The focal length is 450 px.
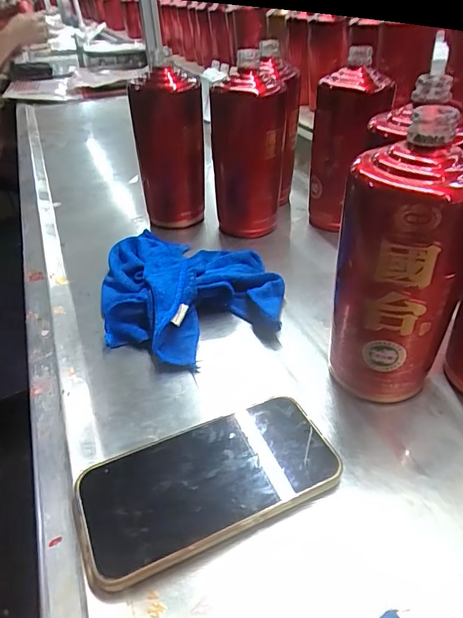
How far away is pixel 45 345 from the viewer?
0.399 m

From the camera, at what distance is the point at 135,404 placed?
350 millimetres

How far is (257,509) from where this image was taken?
265mm

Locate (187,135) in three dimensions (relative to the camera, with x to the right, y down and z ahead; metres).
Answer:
(-0.046, -0.182, 0.470)

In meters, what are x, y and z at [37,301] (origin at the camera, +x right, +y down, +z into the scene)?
(-0.197, -0.007, 0.456)

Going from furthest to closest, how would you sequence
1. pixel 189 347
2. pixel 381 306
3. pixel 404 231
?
pixel 189 347
pixel 381 306
pixel 404 231

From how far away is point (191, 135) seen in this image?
0.469 metres

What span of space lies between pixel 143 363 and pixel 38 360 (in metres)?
0.088

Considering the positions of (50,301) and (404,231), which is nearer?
(404,231)

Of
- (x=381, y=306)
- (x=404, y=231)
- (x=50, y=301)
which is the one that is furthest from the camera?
(x=50, y=301)

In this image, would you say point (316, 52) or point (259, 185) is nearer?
point (259, 185)

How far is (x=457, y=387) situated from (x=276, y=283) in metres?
0.181

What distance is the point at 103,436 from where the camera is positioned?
326 millimetres

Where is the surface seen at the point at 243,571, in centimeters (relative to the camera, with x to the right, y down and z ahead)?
(0.7, 15.9, 27.2)

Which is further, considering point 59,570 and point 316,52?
point 316,52

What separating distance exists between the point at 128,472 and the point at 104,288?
8.84 inches

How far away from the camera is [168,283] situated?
40.8 cm

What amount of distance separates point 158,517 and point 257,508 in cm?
5.9

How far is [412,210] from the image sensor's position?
23.6 centimetres

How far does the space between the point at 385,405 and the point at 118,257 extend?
31.4 centimetres

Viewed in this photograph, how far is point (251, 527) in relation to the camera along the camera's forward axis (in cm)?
26.5

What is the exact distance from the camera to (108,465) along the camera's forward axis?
294 millimetres

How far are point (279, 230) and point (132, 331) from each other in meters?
0.242
